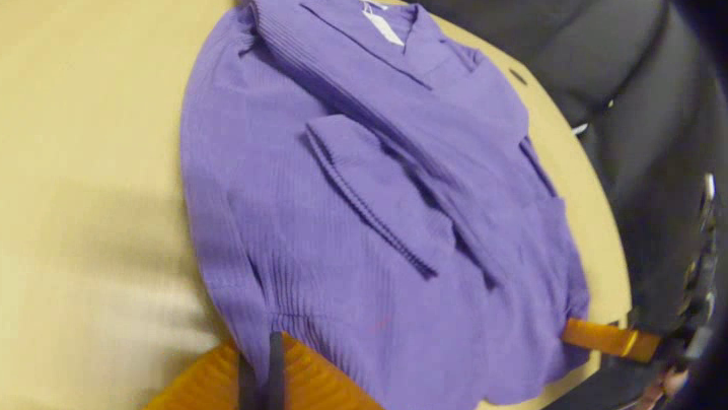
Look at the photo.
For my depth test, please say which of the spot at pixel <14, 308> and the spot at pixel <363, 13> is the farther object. spot at pixel <363, 13>
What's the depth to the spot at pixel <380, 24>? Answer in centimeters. 42.7
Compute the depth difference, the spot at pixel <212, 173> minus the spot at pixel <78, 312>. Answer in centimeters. 7.0
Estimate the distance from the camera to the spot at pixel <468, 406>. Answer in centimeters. 17.6
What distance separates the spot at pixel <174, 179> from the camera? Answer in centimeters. 16.4
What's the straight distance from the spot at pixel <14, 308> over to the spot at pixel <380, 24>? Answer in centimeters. 54.8
